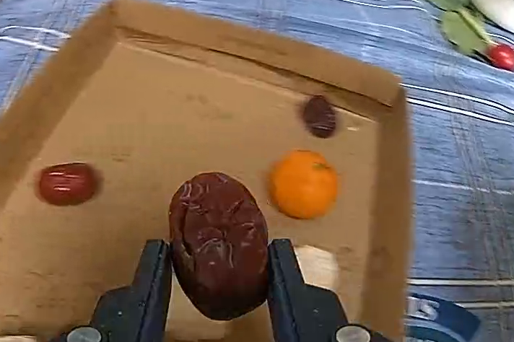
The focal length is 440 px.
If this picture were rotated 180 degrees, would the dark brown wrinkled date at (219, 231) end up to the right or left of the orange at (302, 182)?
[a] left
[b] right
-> [b] right
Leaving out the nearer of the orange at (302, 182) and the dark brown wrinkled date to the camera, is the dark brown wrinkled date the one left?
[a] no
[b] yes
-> [a] no
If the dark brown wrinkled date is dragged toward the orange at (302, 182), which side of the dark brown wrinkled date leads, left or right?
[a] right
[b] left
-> [a] right
